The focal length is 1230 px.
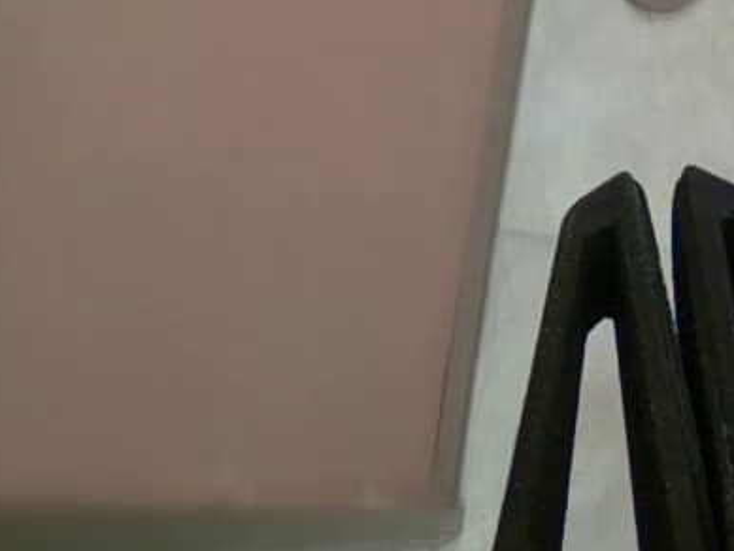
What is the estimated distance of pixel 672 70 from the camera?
0.752 m

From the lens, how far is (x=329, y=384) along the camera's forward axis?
0.529m

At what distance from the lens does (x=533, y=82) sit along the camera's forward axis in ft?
2.530

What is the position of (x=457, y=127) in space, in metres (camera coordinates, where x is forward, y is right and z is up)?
(0.673, 0.050, 0.081)

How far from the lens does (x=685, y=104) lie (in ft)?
2.446

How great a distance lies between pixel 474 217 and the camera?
0.717 meters

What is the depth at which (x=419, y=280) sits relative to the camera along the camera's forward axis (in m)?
0.629

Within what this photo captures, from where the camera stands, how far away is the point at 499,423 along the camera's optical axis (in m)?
0.749

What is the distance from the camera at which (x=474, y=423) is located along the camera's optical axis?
74.1 centimetres

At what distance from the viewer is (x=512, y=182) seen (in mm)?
763
